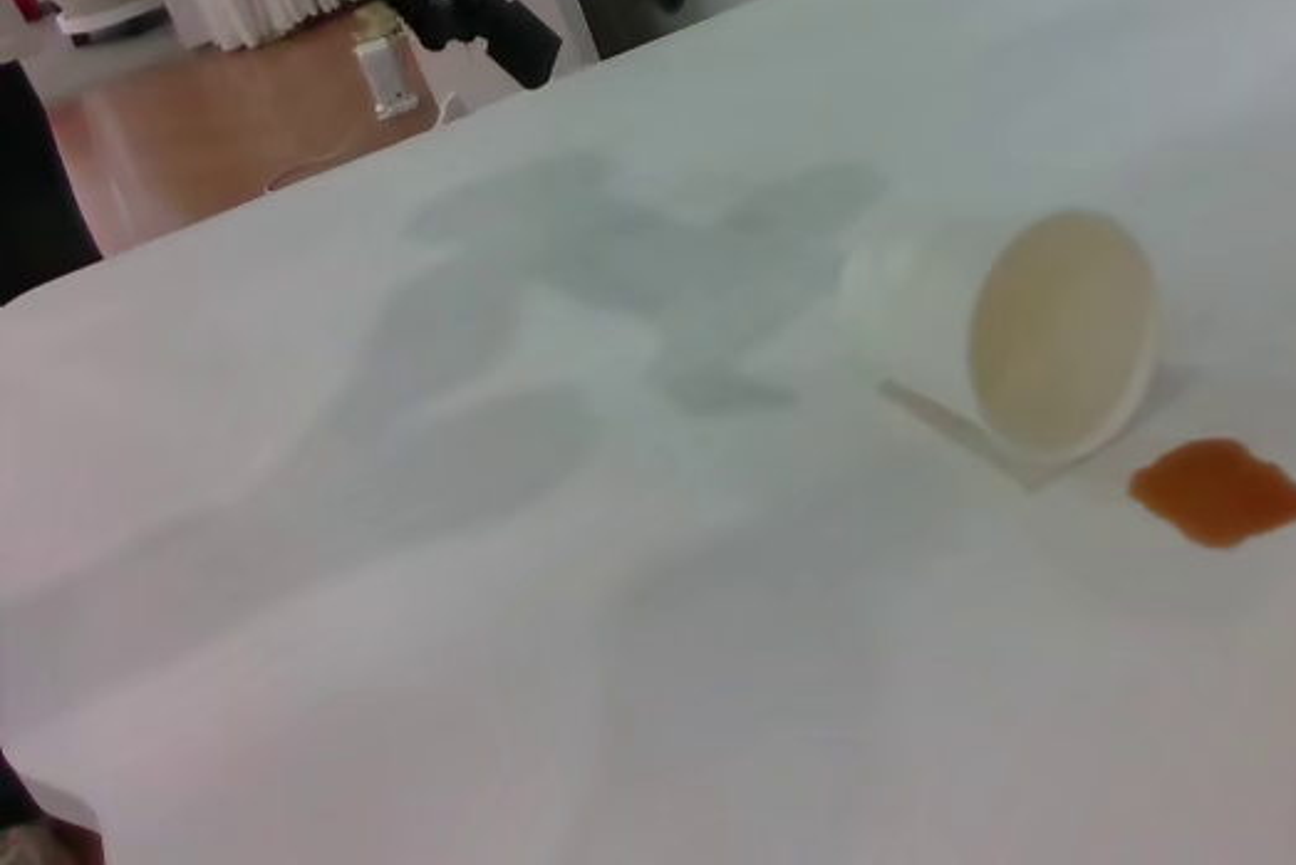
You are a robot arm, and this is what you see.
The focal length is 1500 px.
The Euclidean distance from the white paper cup located at (1017, 325) to the small orange-brown glossy stain located at (1208, 487) measures 3 in.
The white paper cup located at (1017, 325) lies at roughly 18 in from the camera.
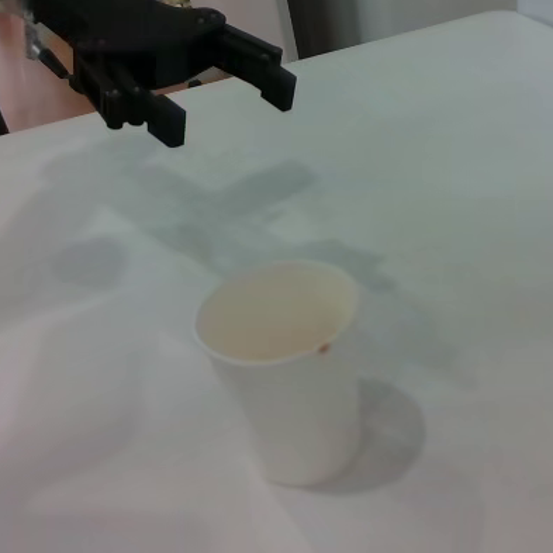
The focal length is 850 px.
The white paper cup located at (275, 327) lies at roughly 16 in from the camera.
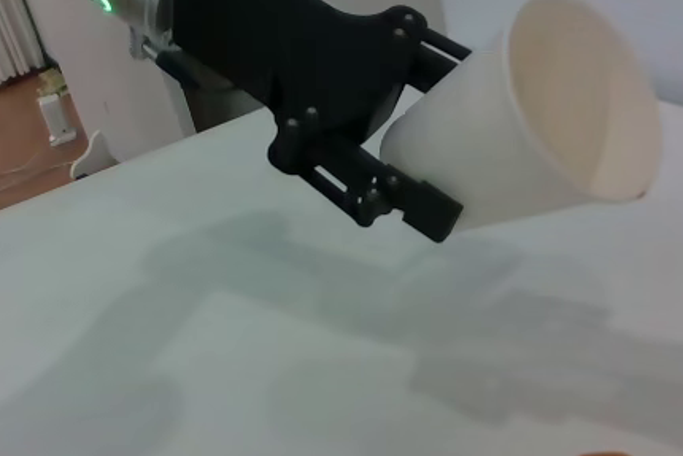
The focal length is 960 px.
The white paper cup located at (521, 151) lies at roughly 13 in from the camera.
